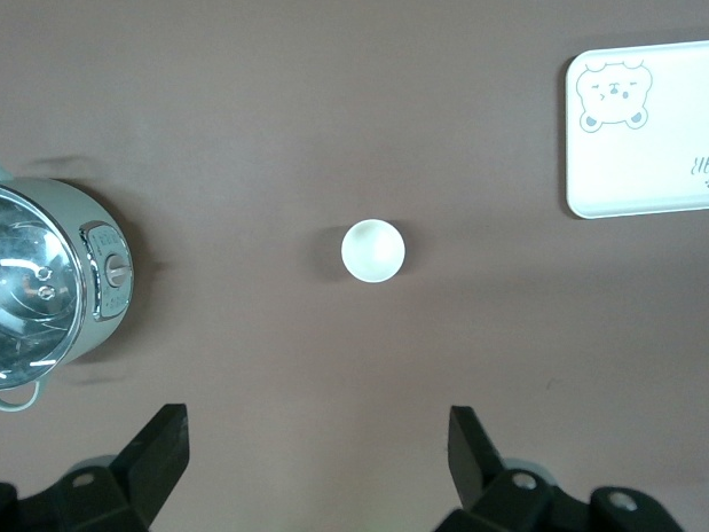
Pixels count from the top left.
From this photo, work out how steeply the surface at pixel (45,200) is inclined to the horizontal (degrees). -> 82
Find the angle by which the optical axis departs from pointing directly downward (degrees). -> 9
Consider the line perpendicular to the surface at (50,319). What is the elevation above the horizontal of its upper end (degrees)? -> 83
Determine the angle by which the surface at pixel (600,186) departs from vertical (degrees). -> 87
